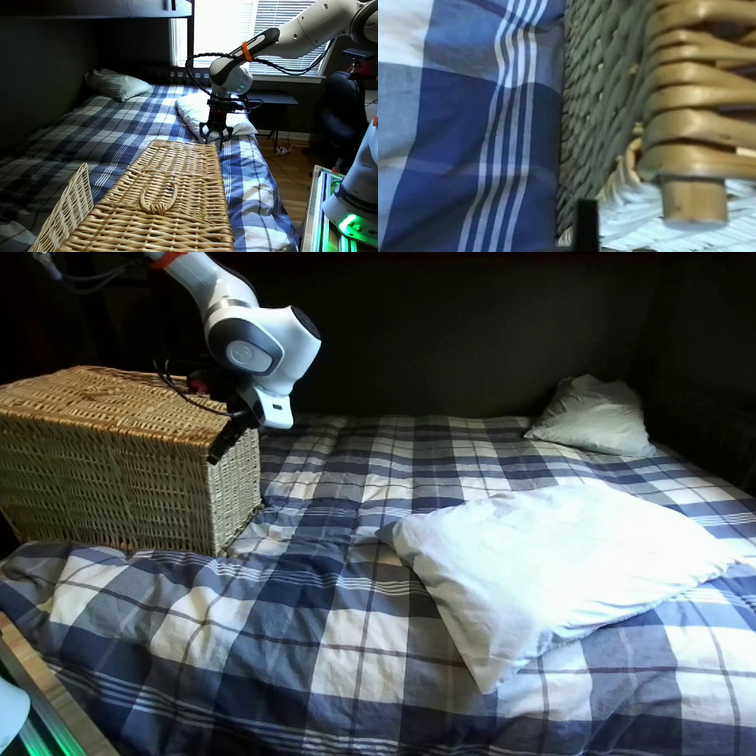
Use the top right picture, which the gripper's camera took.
- Is the short wooden stub at (694, 202)'s width under 0.042 metres? Write 1 for yes and 0 for no.
= 1
